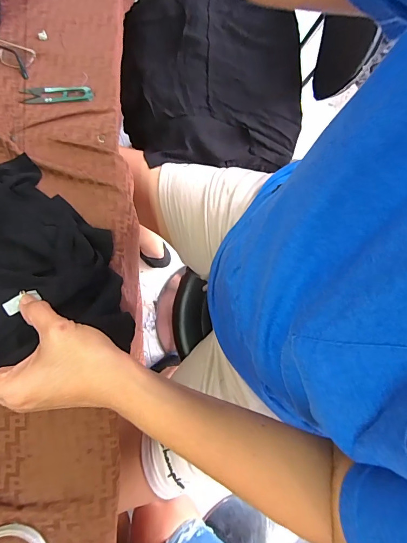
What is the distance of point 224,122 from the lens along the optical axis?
0.586m

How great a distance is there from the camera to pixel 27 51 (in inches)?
17.41

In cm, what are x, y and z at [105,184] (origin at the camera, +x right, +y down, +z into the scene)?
(-13.4, -11.8, 44.3)

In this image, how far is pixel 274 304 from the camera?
347mm

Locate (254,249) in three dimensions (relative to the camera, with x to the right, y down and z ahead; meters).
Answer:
(0.056, -0.027, 0.391)

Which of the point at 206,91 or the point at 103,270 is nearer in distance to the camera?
the point at 103,270

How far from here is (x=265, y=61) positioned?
0.604 meters

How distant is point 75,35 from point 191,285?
443 mm

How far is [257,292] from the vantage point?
37.1 cm

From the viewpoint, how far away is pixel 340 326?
25.3 centimetres

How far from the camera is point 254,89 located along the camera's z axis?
590 mm

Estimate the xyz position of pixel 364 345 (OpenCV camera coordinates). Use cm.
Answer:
(10.6, 4.8, 24.5)

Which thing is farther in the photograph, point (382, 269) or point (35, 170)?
point (35, 170)

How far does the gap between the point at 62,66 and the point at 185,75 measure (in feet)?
0.739

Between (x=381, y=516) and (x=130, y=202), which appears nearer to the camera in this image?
(x=381, y=516)

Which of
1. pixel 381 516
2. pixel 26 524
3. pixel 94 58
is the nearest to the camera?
pixel 381 516

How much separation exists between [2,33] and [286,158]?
0.499 metres

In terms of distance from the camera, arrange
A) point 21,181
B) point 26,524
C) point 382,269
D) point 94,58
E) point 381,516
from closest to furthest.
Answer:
point 382,269
point 381,516
point 26,524
point 21,181
point 94,58

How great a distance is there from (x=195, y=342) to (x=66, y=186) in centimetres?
33.4

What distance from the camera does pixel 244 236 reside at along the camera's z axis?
45.3cm

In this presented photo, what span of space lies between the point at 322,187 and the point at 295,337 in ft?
0.393

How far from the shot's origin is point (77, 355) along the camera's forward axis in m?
0.248

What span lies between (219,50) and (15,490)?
71.4cm
